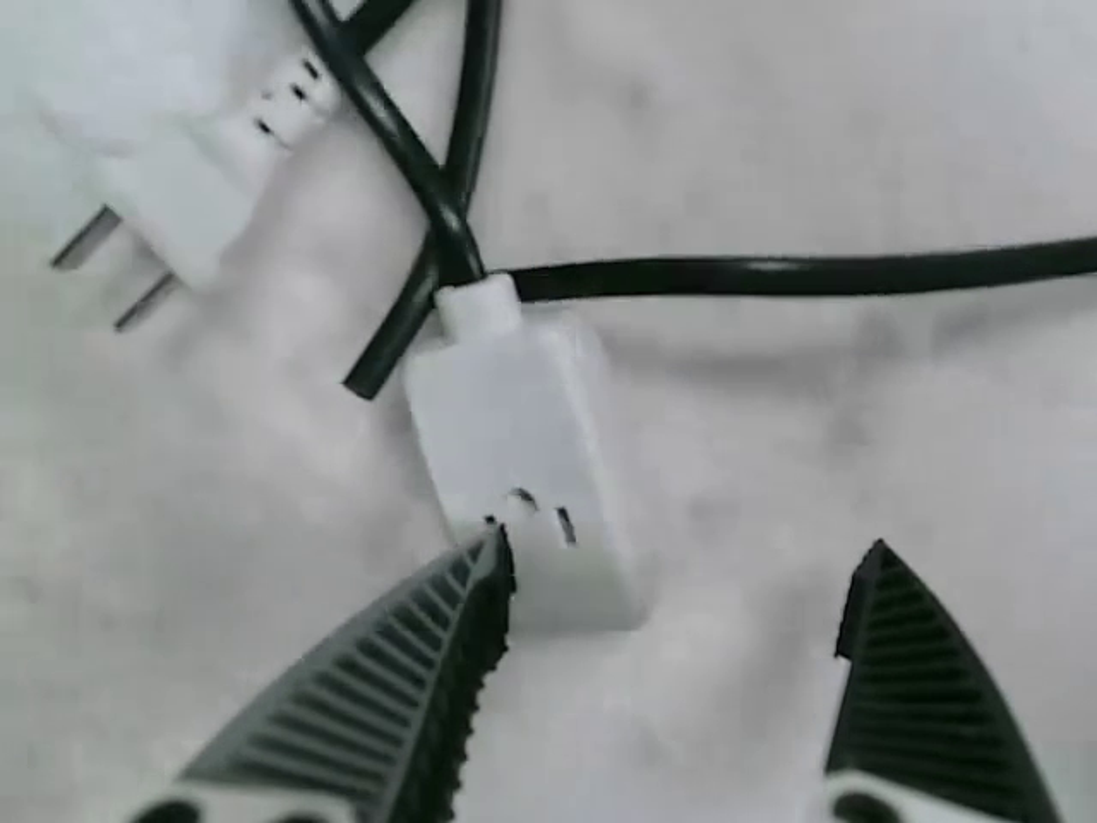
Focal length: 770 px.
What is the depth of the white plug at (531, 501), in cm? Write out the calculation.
Real span ~ 6.4 cm
Edge pixels: (486, 280), (557, 628)
Apparent span = sqrt((557 - 486)**2 + (628 - 280)**2) = 355 px
Distance from the camera = focal length * real span / apparent span = 770 * 6.4 / 355 = 13.9 cm
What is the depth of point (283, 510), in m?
0.142
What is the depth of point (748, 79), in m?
0.117
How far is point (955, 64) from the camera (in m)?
0.115
